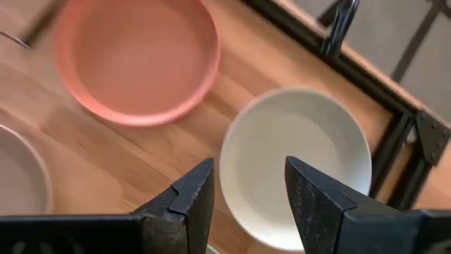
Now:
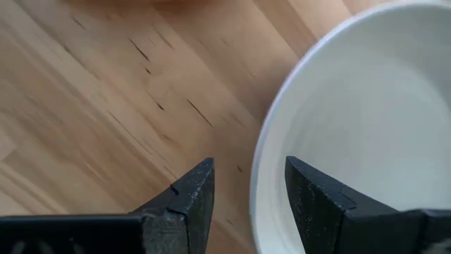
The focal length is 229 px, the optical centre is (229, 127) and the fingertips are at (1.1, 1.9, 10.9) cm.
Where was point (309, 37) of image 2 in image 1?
[235, 111]
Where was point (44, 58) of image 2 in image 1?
[130, 151]
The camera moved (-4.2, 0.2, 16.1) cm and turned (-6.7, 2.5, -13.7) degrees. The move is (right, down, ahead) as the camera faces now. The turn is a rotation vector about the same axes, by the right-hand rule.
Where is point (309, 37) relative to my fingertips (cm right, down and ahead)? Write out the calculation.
Match in image 1: (235, 111)
Lens distortion: small
With the camera's turn undone = (235, 111) rotated by (6.7, -2.5, 13.7) degrees = (232, 85)
Shift in x = 232 - 309 = -77 px
Pixels from centre = 232 - 229 = 3 px
Depth = (focal length * move right - pixels from centre * move ahead) / shift = (229 * (-4.2) - 3 * 16.1) / (-77) = (-961.8 - 48.3) / (-77) = -1010.1 / (-77) = 13.1 cm
Right of the camera = (x - centre x) * depth / focal length = (309 - 229) * 13.1 / 229 = 4.6 cm
Down from the camera = (y - centre y) * depth / focal length = (37 - 127) * 13.1 / 229 = -5.1 cm
From the fingertips = (right, down, depth) - fingertips = (4.6, -5.1, 13.1) - (1.1, 1.9, 10.9) = (3.5, -7.0, 2.2) cm
Between the fingers? no
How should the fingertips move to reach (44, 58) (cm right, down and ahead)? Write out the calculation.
Match in image 1: (130, 151)
Lens distortion: small
With the camera's turn undone = (130, 151) rotated by (6.7, -2.5, 13.7) degrees = (118, 99)
Shift in x = 118 - 44 = 74 px
Pixels from centre = 118 - 229 = -111 px
Depth = (focal length * move right - pixels from centre * move ahead) / shift = (229 * (-4.2) - (-111) * 16.1) / 74 = (-961.8 - (-1787.1)) / 74 = 825.3 / 74 = 11.2 cm
Right of the camera: about -9.2 cm
Down from the camera: about -3.4 cm
From the fingertips = (right, down, depth) - fingertips = (-9.2, -3.4, 11.2) - (1.1, 1.9, 10.9) = (-10.3, -5.3, 0.3) cm
Between the fingers? no
